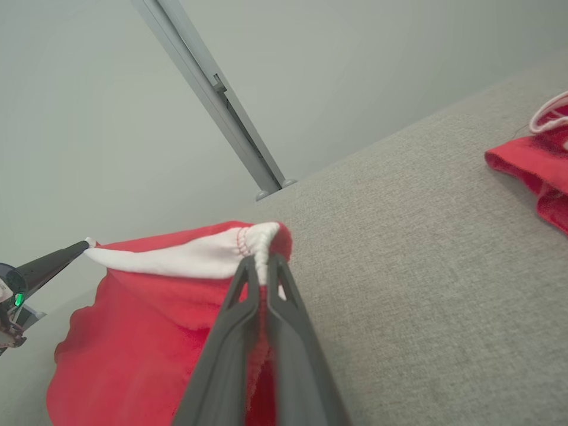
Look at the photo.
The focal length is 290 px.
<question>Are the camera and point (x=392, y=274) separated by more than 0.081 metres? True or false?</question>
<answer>true</answer>
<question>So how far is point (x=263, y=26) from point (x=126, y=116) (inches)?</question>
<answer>13.5 inches</answer>
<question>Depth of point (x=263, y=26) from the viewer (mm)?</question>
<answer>544 millimetres</answer>
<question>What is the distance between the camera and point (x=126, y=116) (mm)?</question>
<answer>631 millimetres</answer>
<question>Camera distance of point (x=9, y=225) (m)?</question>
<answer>0.776 metres</answer>
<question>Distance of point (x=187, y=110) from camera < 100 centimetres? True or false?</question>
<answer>true</answer>
